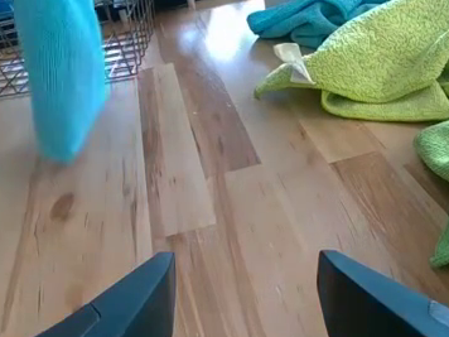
Operator check: the teal towel at (56, 14) left or right of TCP?
A. left
B. right
A.

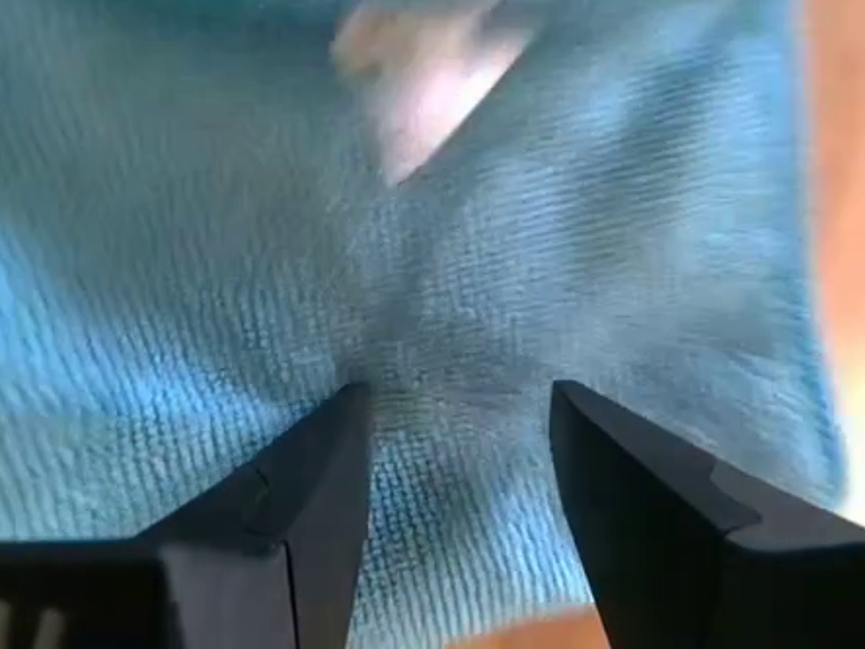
Operator check: the cloth at (106, 252) left or right of TCP?
A. left
B. right
A.

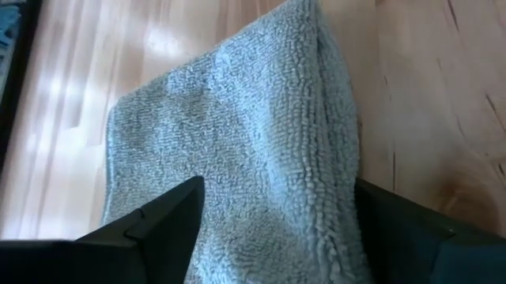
Operator check: the towel at (241, 121) left or right of TCP?
A. left
B. right
A.

